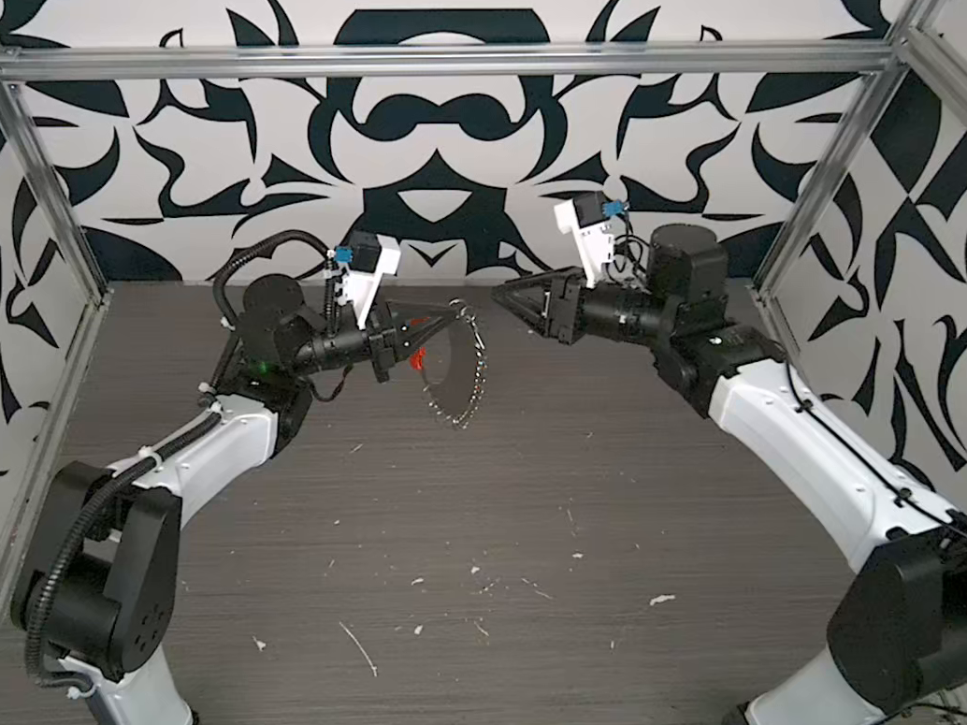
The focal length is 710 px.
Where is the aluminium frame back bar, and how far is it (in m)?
(859, 61), 0.978 m
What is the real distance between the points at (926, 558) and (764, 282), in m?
0.922
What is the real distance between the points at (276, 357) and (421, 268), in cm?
61.1
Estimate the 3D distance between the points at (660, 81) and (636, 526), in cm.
62.4
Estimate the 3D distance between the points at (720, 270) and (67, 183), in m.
0.979
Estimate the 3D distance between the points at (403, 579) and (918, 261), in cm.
78.8
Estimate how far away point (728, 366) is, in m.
0.596
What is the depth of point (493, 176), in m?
1.129
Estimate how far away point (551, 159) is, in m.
1.105
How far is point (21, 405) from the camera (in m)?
1.069
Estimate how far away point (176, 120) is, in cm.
104.2
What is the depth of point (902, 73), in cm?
96.0
